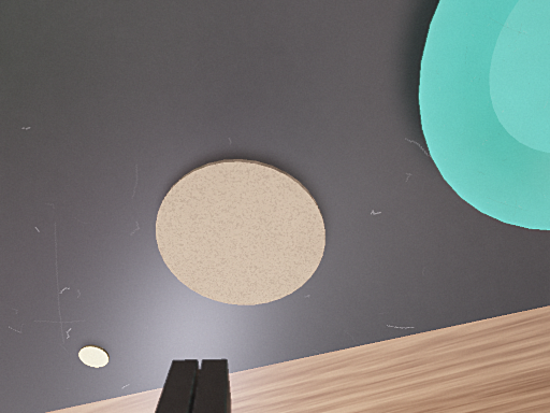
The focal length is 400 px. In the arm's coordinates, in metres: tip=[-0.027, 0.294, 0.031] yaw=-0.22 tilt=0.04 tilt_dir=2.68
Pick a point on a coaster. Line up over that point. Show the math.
Coaster: pixel (241, 231)
Spot straight below the gripper: (236, 221)
Offset right in the image ≈ 0.003 m
Offset up in the image ≈ -0.007 m
Image right, in the arm's axes = (cos(yaw), sin(yaw)) = (cos(-0.22), sin(-0.22)) = (0.976, -0.218)
Image up, in the arm's axes = (-sin(yaw), cos(yaw)) = (0.218, 0.976)
Move = offset right × image right + offset up × image up = 0.003 × (0.976, -0.218) + (-0.007) × (0.218, 0.976) = (0.001, -0.007) m
New position = tip + move = (-0.027, 0.294) + (0.001, -0.007) = (-0.026, 0.287) m
Length of the move = √(0.001² + (-0.007)²) = 0.007 m
Lined up to begin with (within 0.02 m)? 0.007 < 0.02, so yes
